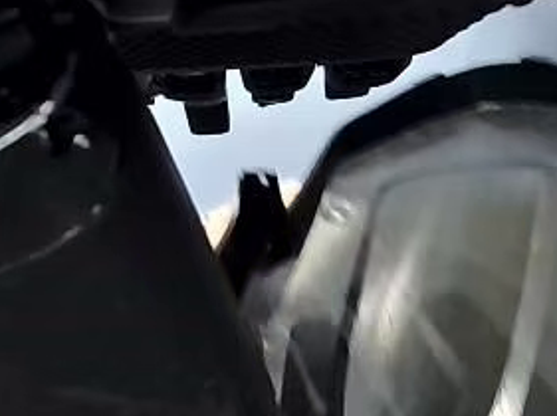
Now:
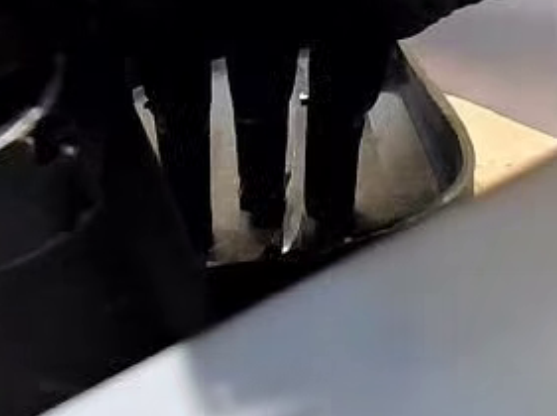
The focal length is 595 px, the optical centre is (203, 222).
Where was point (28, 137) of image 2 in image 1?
moved
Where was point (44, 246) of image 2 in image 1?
on the gripper
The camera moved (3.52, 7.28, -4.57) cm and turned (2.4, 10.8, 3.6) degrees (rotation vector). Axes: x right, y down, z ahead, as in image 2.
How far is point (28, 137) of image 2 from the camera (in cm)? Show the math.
Match in image 1: it moved, so can't triangulate
Estimated depth ≈ 5.8 cm
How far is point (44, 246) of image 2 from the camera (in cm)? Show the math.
Match in image 1: it moves with the camera, so can't triangulate
Estimated depth ≈ 6.2 cm
